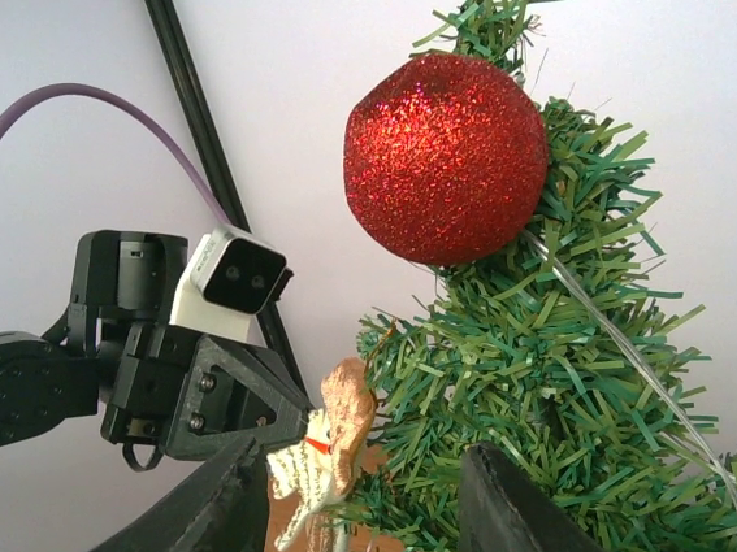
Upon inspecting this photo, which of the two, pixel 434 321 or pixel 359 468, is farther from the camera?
pixel 359 468

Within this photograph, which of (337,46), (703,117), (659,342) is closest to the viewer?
(659,342)

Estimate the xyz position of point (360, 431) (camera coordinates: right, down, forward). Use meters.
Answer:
(-0.003, 0.063, 0.205)

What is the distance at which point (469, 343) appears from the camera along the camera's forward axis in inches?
6.24

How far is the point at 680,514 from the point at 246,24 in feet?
2.419

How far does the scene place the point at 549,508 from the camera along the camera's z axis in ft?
0.218

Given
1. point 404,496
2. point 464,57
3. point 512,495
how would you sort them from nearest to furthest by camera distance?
point 512,495
point 464,57
point 404,496

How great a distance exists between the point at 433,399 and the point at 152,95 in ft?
2.466

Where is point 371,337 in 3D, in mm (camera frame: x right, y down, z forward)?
(1, 22, 181)

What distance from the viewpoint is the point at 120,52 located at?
730 mm

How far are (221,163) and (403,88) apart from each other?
2.522 ft

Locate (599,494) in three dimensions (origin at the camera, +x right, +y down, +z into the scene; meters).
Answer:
(0.073, 0.069, 0.159)

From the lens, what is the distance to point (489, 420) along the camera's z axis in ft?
0.567

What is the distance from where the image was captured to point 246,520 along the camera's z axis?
0.084 meters

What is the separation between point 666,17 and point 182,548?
0.511m

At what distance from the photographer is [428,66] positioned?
0.110m

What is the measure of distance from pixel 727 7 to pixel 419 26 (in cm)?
27.7

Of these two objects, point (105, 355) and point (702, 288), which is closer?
point (105, 355)

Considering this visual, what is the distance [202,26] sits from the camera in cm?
75.1

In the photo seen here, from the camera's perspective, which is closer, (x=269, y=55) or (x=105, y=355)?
(x=105, y=355)

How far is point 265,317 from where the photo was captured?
0.884 metres

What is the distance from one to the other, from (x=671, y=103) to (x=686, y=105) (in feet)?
0.040

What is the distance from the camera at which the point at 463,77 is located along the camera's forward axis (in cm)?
10.7
